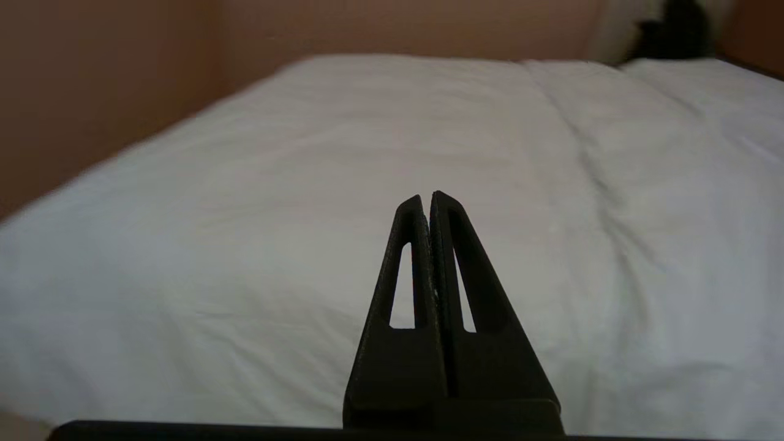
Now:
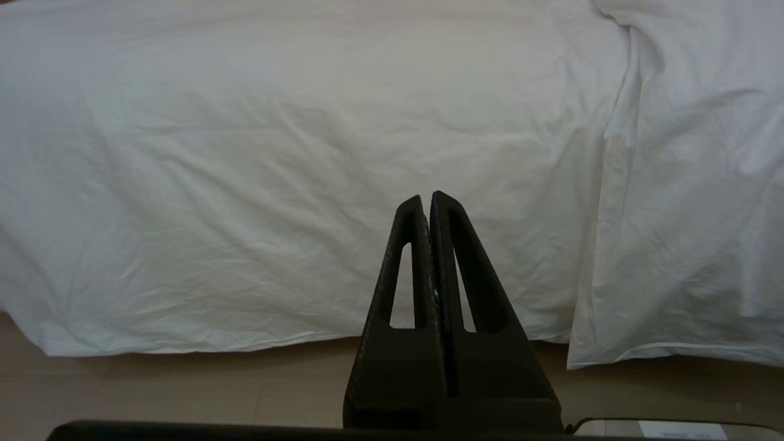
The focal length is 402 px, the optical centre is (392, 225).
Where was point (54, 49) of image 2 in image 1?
[146, 235]
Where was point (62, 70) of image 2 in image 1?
[150, 257]
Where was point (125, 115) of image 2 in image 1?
[192, 301]
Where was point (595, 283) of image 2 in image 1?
out of view
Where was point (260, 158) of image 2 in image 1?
[296, 348]
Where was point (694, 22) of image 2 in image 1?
[679, 273]
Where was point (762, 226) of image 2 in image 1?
out of view
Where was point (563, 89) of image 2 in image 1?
[561, 317]
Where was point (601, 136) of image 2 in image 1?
[594, 364]
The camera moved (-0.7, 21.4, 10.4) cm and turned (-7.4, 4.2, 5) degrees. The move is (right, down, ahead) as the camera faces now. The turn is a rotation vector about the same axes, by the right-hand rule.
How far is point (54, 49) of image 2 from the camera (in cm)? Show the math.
Match in image 1: (146, 235)
Lens distortion: small
With the camera's turn undone = (146, 235) rotated by (7.4, -4.2, -5) degrees = (103, 206)
Disparity in y = 206 − 49 = 157 px
Pixels from centre = 206 − 225 = -19 px
Depth = (focal length × move down − pixels from centre × move ahead) / disparity = (402 × 21.4 − (-19) × 10.4) / 157 = (8602.8 − (-197.6)) / 157 = 8800.4 / 157 = 56.1 cm
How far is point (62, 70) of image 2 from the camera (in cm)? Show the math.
Match in image 1: (150, 257)
Lens distortion: small
With the camera's turn undone = (150, 257) rotated by (7.4, -4.2, -5) degrees = (111, 229)
Disparity in y = 229 − 70 = 159 px
Pixels from centre = 229 − 225 = 4 px
Depth = (focal length × move down − pixels from centre × move ahead) / disparity = (402 × 21.4 − 4 × 10.4) / 159 = (8602.8 − 41.6) / 159 = 8561.2 / 159 = 53.8 cm
